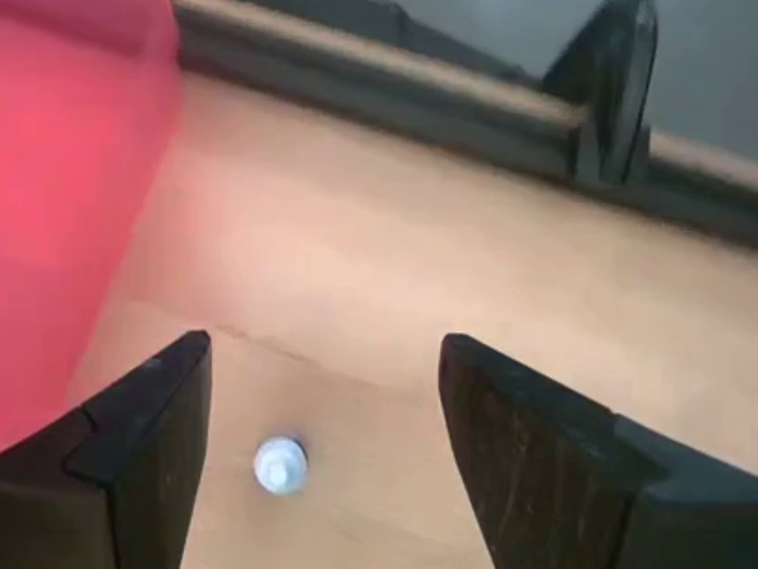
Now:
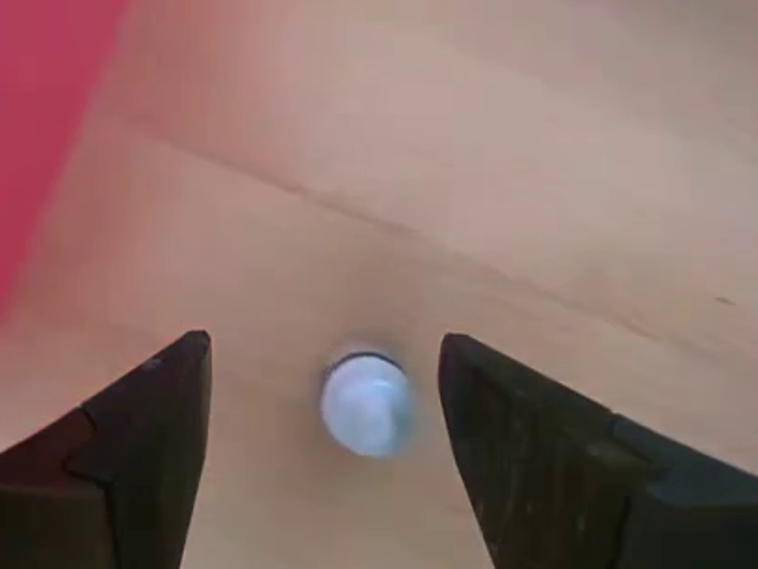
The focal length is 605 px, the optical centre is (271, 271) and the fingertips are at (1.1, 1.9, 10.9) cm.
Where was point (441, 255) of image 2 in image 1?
[332, 374]
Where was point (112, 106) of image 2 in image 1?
[123, 289]
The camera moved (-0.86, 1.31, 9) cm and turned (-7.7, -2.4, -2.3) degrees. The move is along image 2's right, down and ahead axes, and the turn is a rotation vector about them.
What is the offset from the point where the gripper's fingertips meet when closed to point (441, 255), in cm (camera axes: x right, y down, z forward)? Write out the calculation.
Match in image 1: (332, 374)
Lens distortion: small
Without the rotation = (332, 374) rotated by (7.7, 2.4, 2.3) degrees = (354, 295)
Shift in x = 354 - 441 = -87 px
Pixels from centre = 354 - 271 = 83 px
Depth = (focal length * move right - pixels from centre * move ahead) / shift = (605 * (-0.86) - 83 * 9) / (-87) = (-520.3 - 747) / (-87) = -1267.3 / (-87) = 14.6 cm
Right of the camera = (x - centre x) * depth / focal length = (441 - 271) * 14.6 / 605 = 4.1 cm
Down from the camera = (y - centre y) * depth / focal length = (255 - 271) * 14.6 / 605 = -0.4 cm
From the fingertips = (right, down, depth) - fingertips = (4.1, -0.4, 14.6) - (1.1, 1.9, 10.9) = (3.0, -2.3, 3.7) cm
Between the fingers? no
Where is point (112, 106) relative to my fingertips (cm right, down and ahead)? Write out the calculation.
Match in image 1: (123, 289)
Lens distortion: small
Without the rotation = (123, 289) rotated by (7.7, 2.4, 2.3) degrees = (150, 202)
Shift in y = 202 - 106 = 96 px
Pixels from centre = 202 - 271 = -69 px
Depth = (focal length * move down - pixels from centre * move ahead) / shift = (605 * 1.31 - (-69) * 9) / 96 = (792.55 - (-621)) / 96 = 1413.55 / 96 = 14.7 cm
Right of the camera = (x - centre x) * depth / focal length = (112 - 271) * 14.7 / 605 = -3.9 cm
Down from the camera = (y - centre y) * depth / focal length = (106 - 271) * 14.7 / 605 = -4.0 cm
From the fingertips = (right, down, depth) - fingertips = (-3.9, -4.0, 14.7) - (1.1, 1.9, 10.9) = (-5.0, -5.9, 3.8) cm
Between the fingers? no
